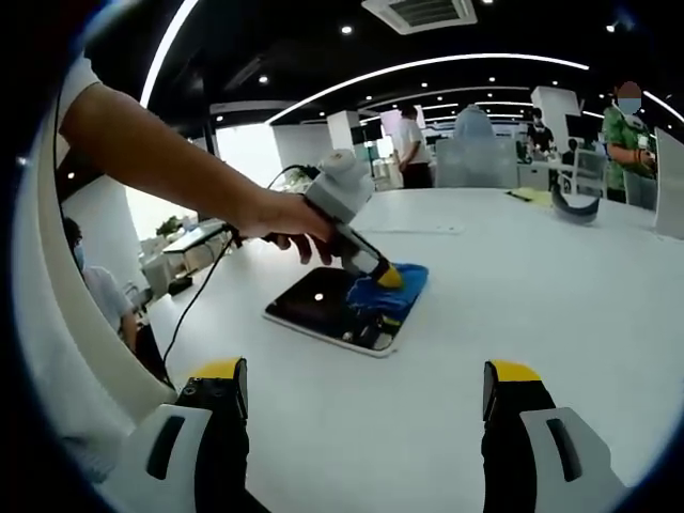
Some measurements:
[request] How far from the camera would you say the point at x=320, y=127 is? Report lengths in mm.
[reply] I'd estimate 5830 mm.
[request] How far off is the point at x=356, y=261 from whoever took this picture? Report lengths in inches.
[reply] Somewhere near 10.6 in.
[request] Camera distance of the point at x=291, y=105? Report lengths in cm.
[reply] About 413.0 cm from the camera.
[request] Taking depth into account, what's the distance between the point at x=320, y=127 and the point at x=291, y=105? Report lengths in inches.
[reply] They're about 70.8 in apart.
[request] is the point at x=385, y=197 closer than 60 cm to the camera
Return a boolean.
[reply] false
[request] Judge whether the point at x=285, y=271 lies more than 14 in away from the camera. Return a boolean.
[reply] true
